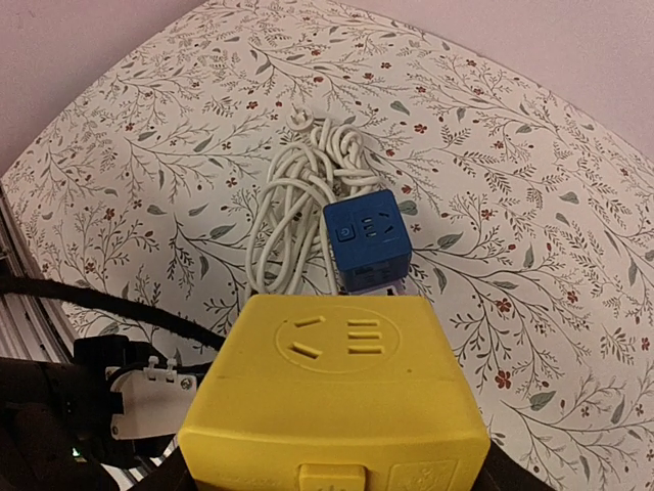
- Would `dist(the white coil) < dist(the yellow cube plug)` evaluate to true, with dist measured from the camera?
= no
- If this photo were rotated 180 degrees, which would then sit nearer the top edge, the yellow cube plug or the blue cube at (367, 242)?
= the yellow cube plug
- With equal real widths, which would appear narrower in the image: the white coil or the blue cube at (367, 242)?
= the white coil
